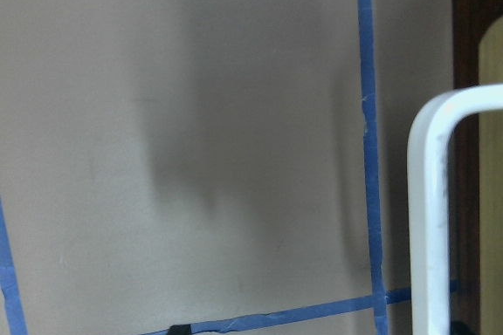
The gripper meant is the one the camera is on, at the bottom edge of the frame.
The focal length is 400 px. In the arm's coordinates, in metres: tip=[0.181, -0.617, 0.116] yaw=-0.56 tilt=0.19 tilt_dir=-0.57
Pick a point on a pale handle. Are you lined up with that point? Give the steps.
Pale handle: at (428, 237)
Spot straight below the gripper: (268, 250)
Gap right in the picture ≈ 0.044 m
Gap up in the picture ≈ 0.037 m
Picture right, in the arm's axes = (cos(yaw), sin(yaw)) = (cos(-0.56), sin(-0.56)) = (0.847, -0.531)
Picture up, in the arm's axes = (-sin(yaw), cos(yaw)) = (0.531, 0.847)
Move = gap right × picture right + gap up × picture up = 0.044 × (0.847, -0.531) + 0.037 × (0.531, 0.847) = (0.057, 0.008) m
Goal = tip + move = (0.181, -0.617) + (0.057, 0.008) = (0.238, -0.609) m
Length of the move = √(0.057² + 0.008²) = 0.058 m
Lined up (within 0.02 m)? 0.058 ≥ 0.02, so no
